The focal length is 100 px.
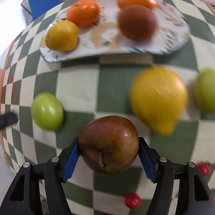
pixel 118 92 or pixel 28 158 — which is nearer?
pixel 118 92

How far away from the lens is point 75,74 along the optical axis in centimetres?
16.3

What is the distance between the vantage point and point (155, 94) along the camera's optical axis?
8.0cm

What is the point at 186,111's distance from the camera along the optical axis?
11.7 cm

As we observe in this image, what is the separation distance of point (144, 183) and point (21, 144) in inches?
13.00

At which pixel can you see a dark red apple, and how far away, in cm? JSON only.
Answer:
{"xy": [109, 145], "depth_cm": 8.2}

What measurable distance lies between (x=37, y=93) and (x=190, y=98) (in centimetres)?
28.1

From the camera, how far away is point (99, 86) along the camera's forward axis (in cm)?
15.1

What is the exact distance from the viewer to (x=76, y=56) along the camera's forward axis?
137 millimetres

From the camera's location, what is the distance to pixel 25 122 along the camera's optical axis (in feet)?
0.678

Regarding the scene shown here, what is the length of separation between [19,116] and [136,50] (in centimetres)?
31.4

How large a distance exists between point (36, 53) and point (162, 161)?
32.7 centimetres

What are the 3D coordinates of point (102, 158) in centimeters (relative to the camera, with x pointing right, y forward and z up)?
(-0.4, 8.5, -4.5)

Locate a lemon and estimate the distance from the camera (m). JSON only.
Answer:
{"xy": [158, 99], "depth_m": 0.078}

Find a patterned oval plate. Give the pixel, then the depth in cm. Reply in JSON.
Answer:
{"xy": [92, 52], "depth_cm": 14.0}

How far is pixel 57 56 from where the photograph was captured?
0.516 ft

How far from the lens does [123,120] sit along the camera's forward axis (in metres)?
0.097

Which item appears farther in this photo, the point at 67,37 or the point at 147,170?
the point at 67,37

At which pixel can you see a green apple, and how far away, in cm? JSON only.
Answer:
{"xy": [47, 111], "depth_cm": 13.0}

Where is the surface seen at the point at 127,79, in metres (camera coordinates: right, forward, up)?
(0.028, 0.141, 0.039)

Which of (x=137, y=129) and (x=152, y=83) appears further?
(x=137, y=129)
